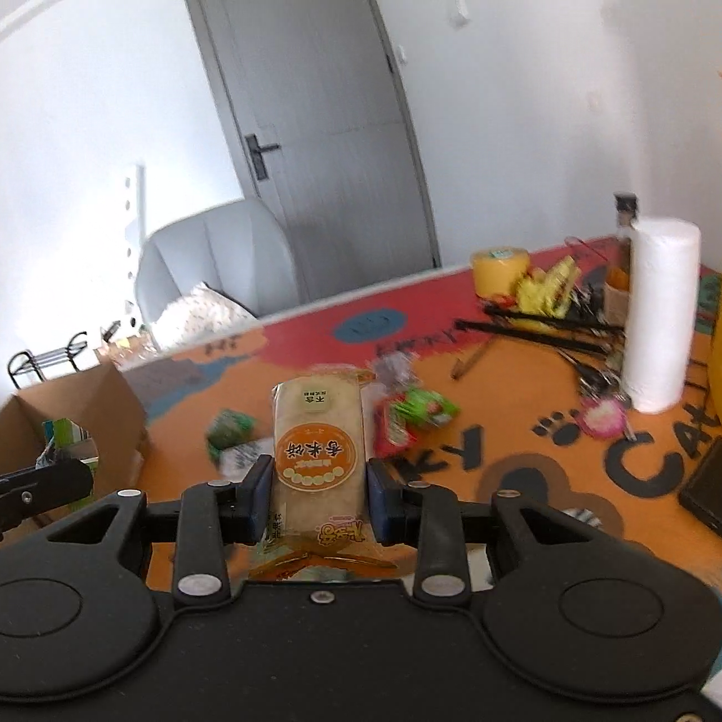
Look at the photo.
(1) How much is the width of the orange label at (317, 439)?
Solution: 0.026 m.
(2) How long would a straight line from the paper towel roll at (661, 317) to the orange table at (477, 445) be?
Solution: 0.175 m.
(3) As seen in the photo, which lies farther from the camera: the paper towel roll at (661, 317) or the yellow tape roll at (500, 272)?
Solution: The yellow tape roll.
